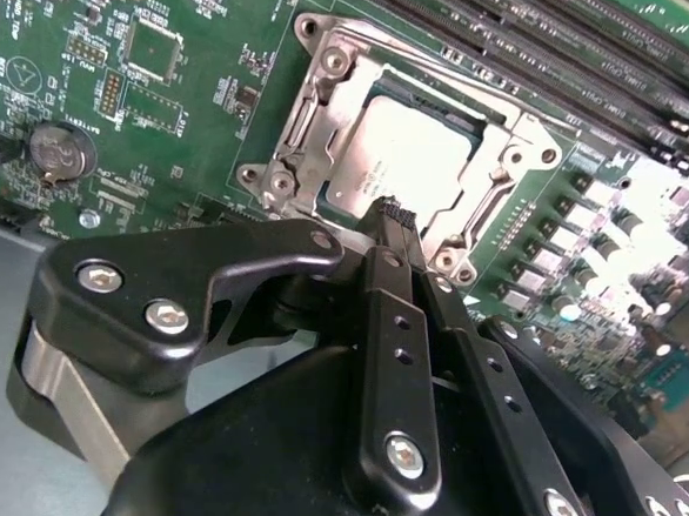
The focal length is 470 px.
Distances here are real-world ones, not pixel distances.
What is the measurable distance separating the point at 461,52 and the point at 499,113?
2.4 cm

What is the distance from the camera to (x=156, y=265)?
0.082m

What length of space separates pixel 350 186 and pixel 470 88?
0.172 ft

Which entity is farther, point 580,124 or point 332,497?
point 580,124

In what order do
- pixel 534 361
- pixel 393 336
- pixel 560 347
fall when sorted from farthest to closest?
pixel 560 347 > pixel 534 361 > pixel 393 336

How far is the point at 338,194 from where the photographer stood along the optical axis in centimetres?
16.8

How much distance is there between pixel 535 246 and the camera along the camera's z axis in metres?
0.180

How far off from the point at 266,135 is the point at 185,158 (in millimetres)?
33

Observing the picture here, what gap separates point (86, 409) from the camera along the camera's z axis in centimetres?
6.7

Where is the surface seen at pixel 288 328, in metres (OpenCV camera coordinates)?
(-0.014, 0.017, 0.115)

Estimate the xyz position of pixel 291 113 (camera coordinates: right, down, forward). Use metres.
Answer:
(-0.018, -0.049, 0.159)

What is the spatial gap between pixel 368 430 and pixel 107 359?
0.039 m

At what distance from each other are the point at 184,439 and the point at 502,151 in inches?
5.51

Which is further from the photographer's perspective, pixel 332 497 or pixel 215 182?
pixel 215 182

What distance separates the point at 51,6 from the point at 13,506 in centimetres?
15.0

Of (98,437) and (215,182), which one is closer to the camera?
(98,437)

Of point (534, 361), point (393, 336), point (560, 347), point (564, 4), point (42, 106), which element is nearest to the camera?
point (393, 336)

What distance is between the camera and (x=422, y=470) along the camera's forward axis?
2.56 inches

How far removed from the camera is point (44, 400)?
0.076 metres

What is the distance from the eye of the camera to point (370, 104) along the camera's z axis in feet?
0.502

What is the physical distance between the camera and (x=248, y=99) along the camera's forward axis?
16.2 centimetres

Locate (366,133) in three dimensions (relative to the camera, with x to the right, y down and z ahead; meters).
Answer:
(0.007, -0.042, 0.158)

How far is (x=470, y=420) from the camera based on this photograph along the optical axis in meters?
0.085
